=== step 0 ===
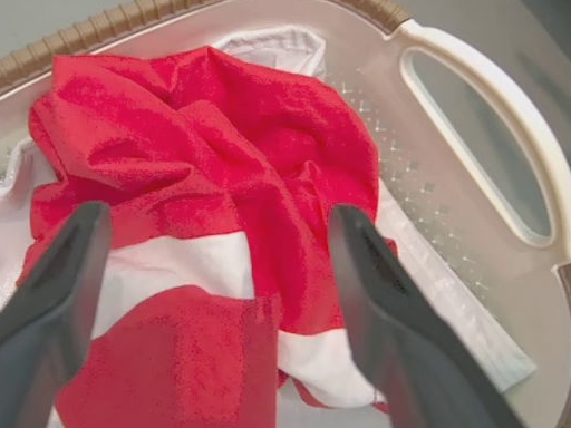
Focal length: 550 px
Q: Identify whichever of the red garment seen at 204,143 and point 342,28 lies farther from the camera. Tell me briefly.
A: For the red garment seen at 204,143 versus point 342,28, the deeper object is point 342,28.
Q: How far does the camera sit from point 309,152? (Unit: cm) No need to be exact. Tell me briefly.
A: Point 309,152 has a depth from the camera of 25 centimetres.
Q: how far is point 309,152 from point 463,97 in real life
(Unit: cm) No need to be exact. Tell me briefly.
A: The direct distance between point 463,97 and point 309,152 works out to 22 centimetres.
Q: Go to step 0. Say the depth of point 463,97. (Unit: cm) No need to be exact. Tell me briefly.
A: The depth of point 463,97 is 42 centimetres.
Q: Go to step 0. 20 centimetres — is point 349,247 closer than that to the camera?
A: Yes
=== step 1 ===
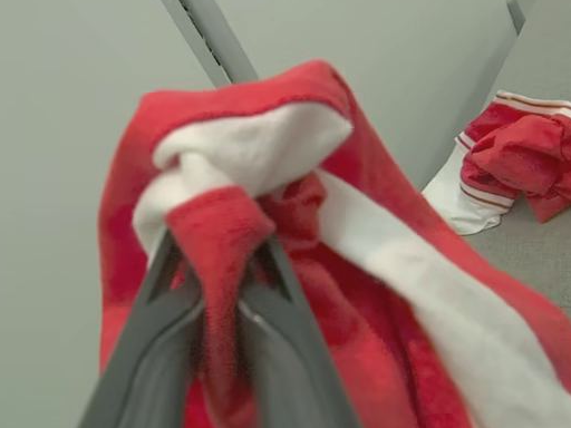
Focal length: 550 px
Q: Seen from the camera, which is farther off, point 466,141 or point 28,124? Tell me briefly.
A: Of the pair point 466,141 and point 28,124, the one farther out is point 466,141.
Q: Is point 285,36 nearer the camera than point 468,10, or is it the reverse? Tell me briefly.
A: Of point 285,36 and point 468,10, the lower depth value goes to point 285,36.
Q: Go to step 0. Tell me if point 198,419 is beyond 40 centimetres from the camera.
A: No
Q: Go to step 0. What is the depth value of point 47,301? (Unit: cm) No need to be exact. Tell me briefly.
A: Measured from the camera, point 47,301 is 8 centimetres away.
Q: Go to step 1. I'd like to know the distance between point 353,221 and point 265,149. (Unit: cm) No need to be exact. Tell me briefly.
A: The Euclidean distance from point 353,221 to point 265,149 measures 3 centimetres.
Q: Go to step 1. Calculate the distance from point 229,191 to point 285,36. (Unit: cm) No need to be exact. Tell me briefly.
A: The distance of point 229,191 from point 285,36 is about 82 centimetres.
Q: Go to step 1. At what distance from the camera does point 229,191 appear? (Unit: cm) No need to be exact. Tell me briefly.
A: The distance from the camera to point 229,191 is 9 centimetres.
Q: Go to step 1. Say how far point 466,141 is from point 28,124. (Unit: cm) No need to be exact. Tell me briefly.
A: From point 466,141 to point 28,124 it is 50 centimetres.
